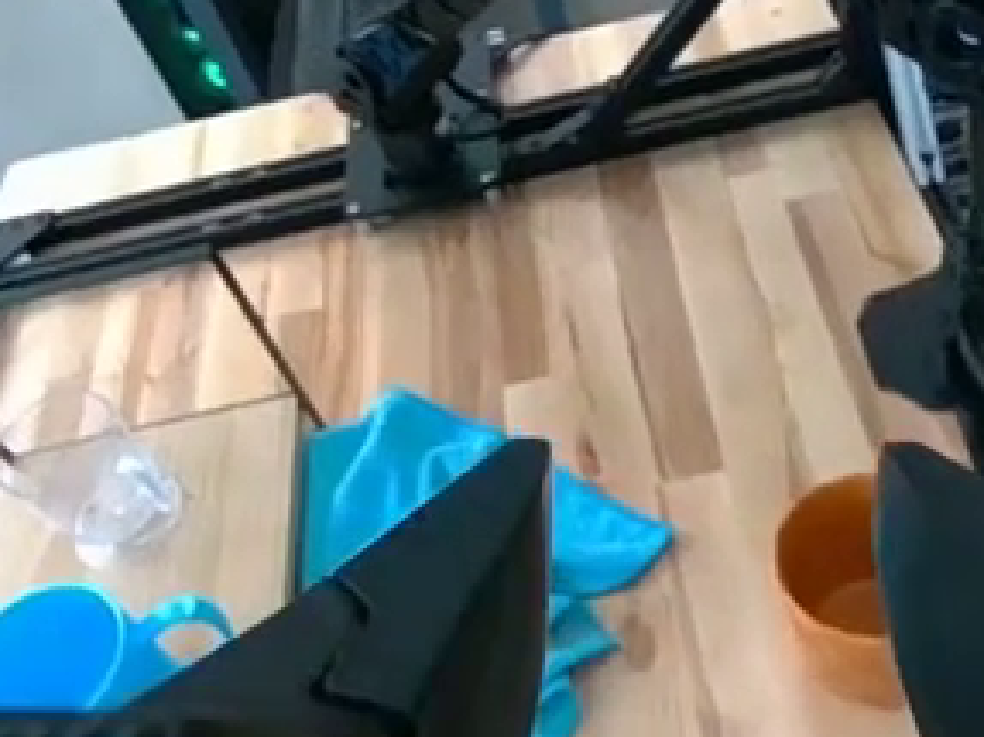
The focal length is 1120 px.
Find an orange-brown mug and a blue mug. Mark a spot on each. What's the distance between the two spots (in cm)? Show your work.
Orange-brown mug: pixel (824, 536), depth ≈ 57.2 cm
Blue mug: pixel (63, 656), depth ≈ 53.6 cm
Offset in the image plane ≈ 37.9 cm
Depth offset = 57.2 − 53.6 = 3.6 cm
Distance = √(offset in the image plane² + depth offset²) = √(37.9² + 3.6²) = 38.1 cm
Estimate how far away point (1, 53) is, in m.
2.961
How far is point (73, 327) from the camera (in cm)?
86.7
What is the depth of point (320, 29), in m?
2.436
